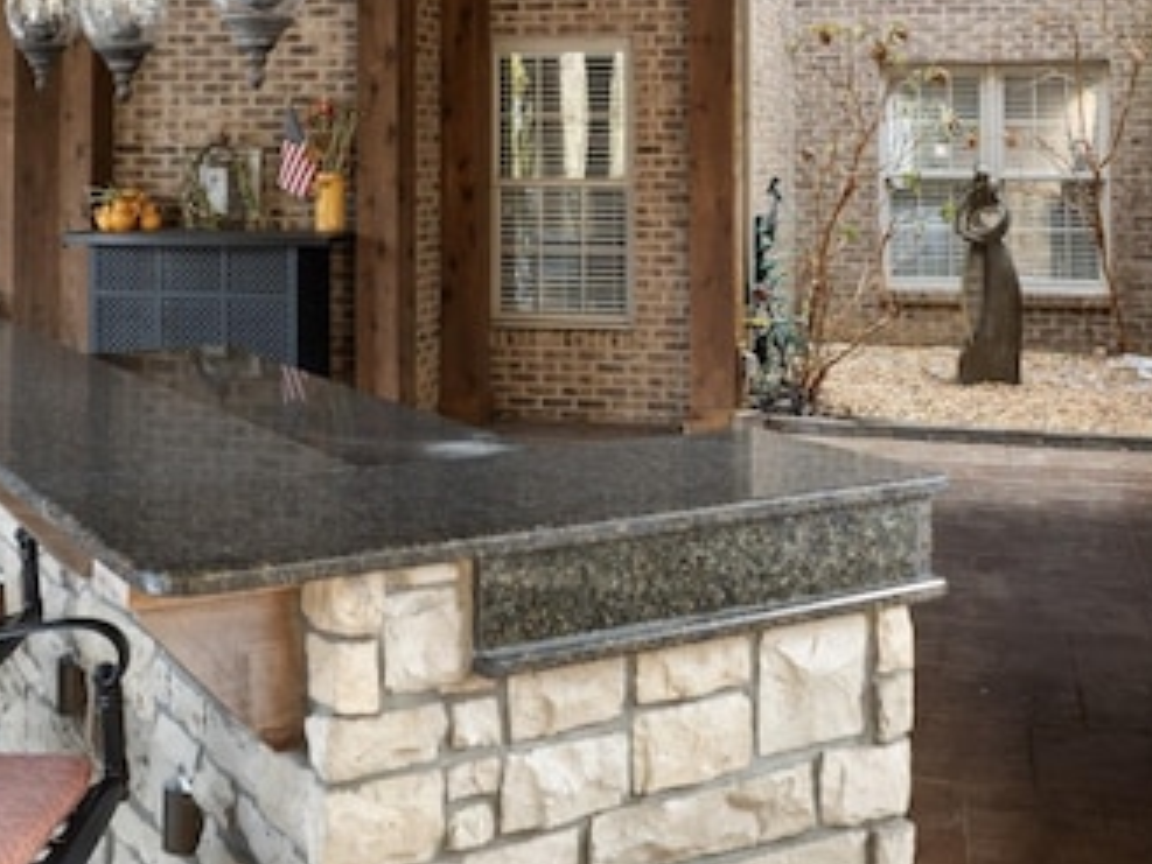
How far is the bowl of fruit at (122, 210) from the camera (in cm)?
830.5
